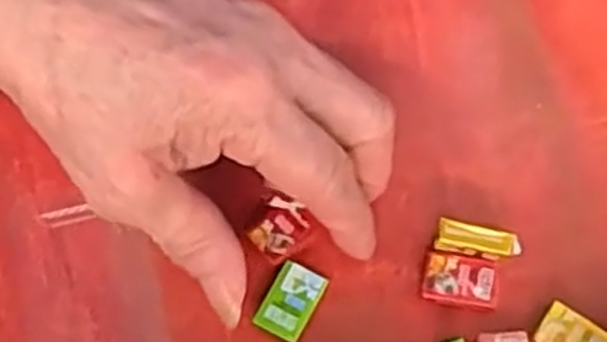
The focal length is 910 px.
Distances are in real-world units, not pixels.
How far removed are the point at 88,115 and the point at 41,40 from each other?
25mm

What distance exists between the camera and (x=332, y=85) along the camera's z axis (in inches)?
11.08

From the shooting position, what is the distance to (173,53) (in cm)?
26.0

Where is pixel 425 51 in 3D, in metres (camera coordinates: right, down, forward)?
(0.046, -0.045, 0.352)

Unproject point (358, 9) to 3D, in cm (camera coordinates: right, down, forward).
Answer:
(2.1, -6.1, 35.8)

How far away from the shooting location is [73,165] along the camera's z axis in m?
0.271

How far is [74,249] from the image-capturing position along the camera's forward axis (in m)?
0.323

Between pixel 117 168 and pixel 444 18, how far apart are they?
15.1 centimetres

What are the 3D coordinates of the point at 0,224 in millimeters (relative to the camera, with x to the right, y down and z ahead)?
(-108, 19, 323)

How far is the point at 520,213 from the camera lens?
32.8 centimetres

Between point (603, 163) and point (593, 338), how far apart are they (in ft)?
0.220

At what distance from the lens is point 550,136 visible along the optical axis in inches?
13.27

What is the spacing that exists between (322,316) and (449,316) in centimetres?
4.4

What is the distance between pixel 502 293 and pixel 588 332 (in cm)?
3.1

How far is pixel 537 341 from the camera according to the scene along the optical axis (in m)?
0.306

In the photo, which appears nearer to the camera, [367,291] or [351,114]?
[351,114]

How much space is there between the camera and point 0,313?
12.35 inches

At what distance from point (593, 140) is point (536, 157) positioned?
23 millimetres

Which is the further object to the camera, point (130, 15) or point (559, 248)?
point (559, 248)

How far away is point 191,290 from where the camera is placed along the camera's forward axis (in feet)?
1.046

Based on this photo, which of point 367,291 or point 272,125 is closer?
point 272,125
